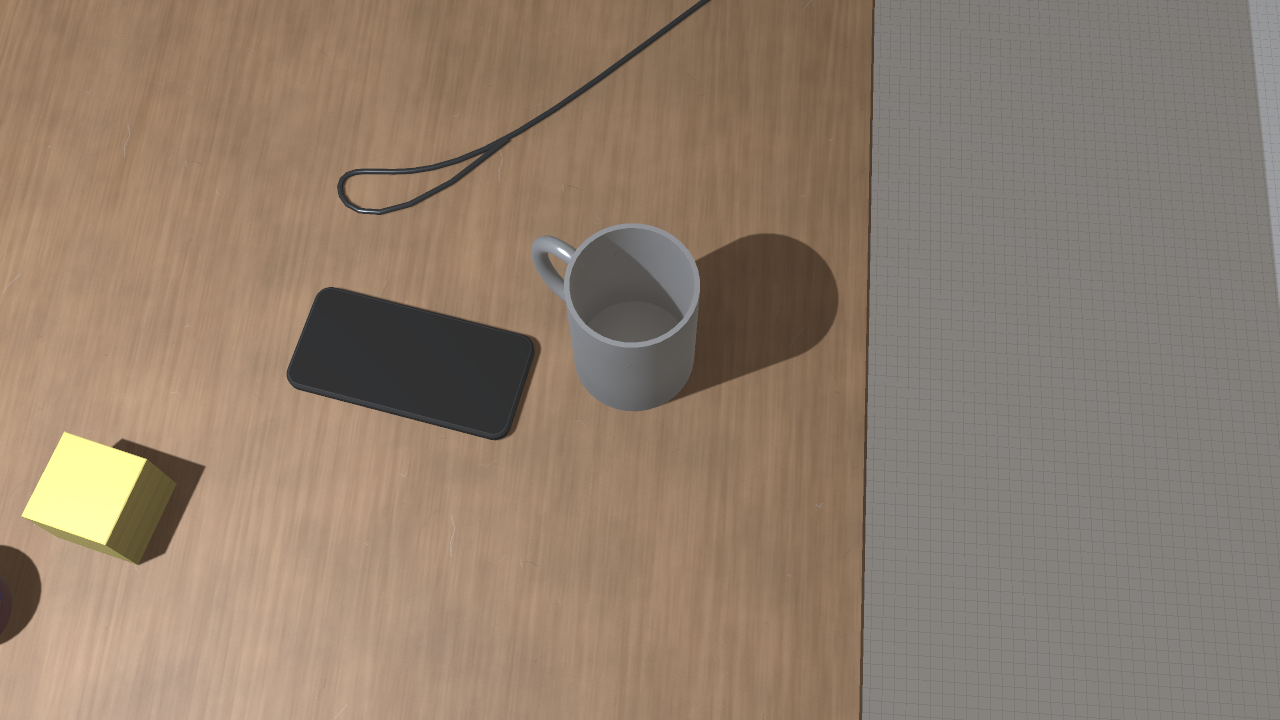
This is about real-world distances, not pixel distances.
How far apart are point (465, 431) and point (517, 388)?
4.1 centimetres

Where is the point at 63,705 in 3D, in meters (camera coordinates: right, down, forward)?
(-0.328, 0.196, 0.764)

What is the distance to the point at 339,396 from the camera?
2.698ft

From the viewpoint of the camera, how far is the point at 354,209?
2.864 ft

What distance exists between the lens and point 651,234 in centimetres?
75.6

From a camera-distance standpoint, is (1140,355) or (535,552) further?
(1140,355)

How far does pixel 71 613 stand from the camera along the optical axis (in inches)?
30.83

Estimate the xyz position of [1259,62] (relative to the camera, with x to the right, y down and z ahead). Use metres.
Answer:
(0.782, -0.376, 1.697)

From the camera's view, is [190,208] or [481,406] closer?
[481,406]

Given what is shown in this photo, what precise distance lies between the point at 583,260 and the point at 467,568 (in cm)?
19.5

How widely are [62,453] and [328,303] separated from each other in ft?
0.586

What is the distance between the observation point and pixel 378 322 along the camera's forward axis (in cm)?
83.9

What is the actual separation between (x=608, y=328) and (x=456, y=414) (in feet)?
0.356

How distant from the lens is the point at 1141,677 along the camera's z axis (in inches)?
56.09

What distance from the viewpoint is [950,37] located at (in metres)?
1.713

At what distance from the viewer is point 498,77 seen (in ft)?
2.992

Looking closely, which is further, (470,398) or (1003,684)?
(1003,684)
